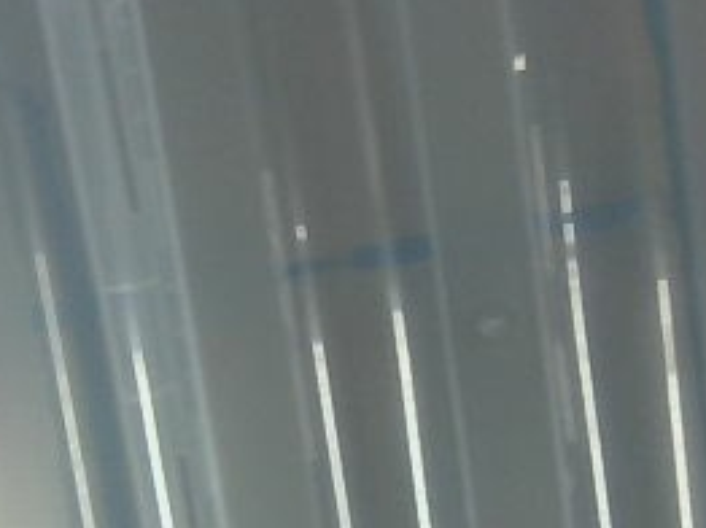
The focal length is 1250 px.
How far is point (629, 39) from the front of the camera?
0.478m

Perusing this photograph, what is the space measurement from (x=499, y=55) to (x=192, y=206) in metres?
0.130

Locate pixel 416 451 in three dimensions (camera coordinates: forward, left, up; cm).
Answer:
(48.6, -2.5, -7.4)

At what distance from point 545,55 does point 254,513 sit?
0.687 feet

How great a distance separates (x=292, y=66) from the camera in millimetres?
480

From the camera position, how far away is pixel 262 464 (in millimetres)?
487

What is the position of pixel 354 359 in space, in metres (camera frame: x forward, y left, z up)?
(0.485, -0.001, -0.037)

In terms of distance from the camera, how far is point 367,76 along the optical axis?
0.480 metres

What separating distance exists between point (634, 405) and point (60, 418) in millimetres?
224

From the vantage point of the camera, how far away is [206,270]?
19.03 inches

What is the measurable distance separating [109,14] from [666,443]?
26.9 cm

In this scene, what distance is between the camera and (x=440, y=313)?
483mm

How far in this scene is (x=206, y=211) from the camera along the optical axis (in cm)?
48.3

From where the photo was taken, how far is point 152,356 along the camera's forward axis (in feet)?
1.588

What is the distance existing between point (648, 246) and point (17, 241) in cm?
24.1

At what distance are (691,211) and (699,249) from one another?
1.5 centimetres

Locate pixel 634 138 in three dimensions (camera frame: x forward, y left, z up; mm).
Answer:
(480, -108, 47)

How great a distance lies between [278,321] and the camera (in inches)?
19.06
